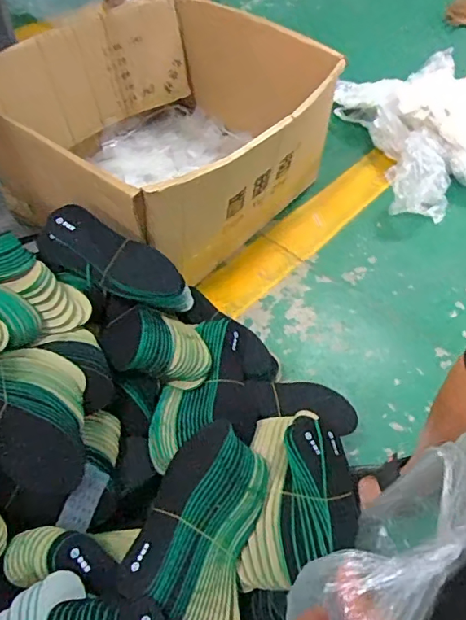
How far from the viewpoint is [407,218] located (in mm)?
1344

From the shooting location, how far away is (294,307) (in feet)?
3.698

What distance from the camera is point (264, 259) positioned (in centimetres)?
122.2

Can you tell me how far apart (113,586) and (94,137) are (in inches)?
46.14

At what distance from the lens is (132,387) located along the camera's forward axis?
79.7 cm

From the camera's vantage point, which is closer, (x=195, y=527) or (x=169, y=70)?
(x=195, y=527)

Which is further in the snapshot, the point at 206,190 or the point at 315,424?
the point at 206,190

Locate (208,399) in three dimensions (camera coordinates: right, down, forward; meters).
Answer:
(-0.040, 0.149, 0.825)

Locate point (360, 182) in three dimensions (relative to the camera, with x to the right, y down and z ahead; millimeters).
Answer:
(369, -369, 1439)

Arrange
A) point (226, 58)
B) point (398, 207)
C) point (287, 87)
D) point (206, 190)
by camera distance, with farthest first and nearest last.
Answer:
point (287, 87) → point (226, 58) → point (398, 207) → point (206, 190)

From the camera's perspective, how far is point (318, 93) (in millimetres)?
1064

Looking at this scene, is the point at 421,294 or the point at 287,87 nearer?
the point at 421,294

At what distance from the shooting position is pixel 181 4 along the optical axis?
129.2 centimetres

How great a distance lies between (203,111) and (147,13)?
0.326m

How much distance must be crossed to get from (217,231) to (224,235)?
1.62 inches

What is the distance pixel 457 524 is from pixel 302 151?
1019 millimetres

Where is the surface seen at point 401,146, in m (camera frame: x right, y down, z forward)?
(0.473, -0.459, 1.396)

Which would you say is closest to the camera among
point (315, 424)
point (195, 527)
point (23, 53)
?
point (195, 527)

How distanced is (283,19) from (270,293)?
154.0 centimetres

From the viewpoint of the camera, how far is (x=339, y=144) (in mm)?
1577

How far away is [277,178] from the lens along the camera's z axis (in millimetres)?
1142

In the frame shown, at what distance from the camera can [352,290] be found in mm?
1175

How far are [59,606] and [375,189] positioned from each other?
1265 millimetres
